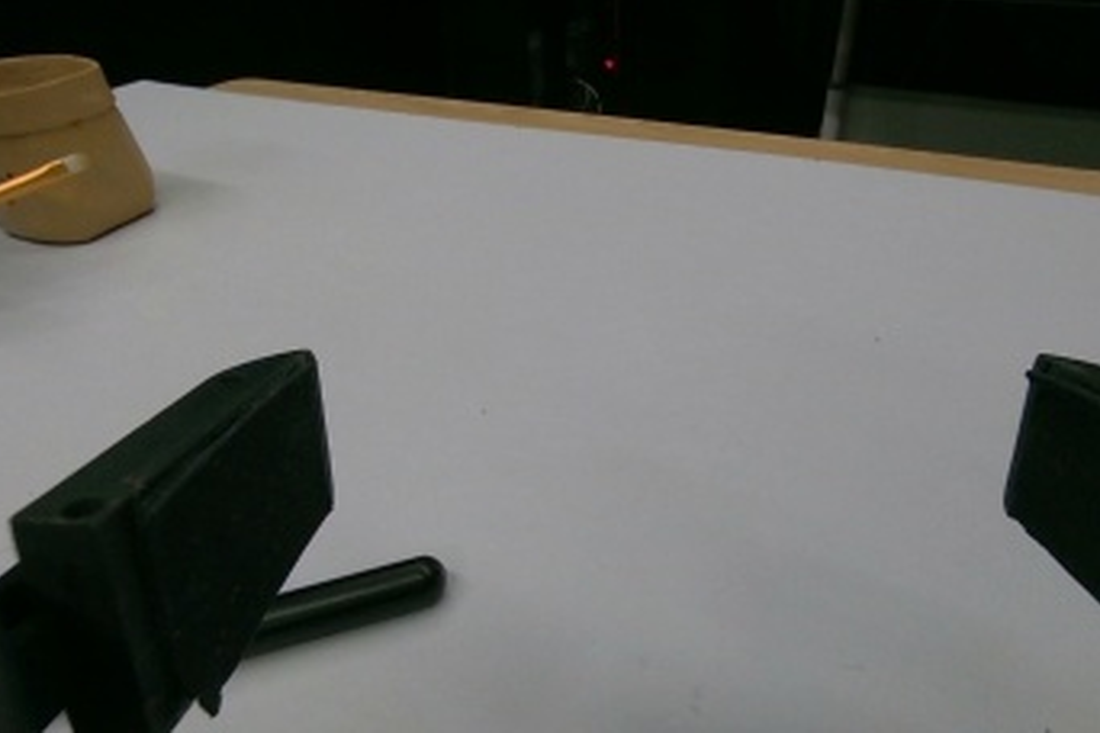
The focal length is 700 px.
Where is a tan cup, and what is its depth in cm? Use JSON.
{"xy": [40, 114], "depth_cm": 32.4}
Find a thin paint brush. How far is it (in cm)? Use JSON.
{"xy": [65, 165], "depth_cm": 33.3}
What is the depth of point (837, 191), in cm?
36.8
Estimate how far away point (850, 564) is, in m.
0.18
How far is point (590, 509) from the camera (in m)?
0.20
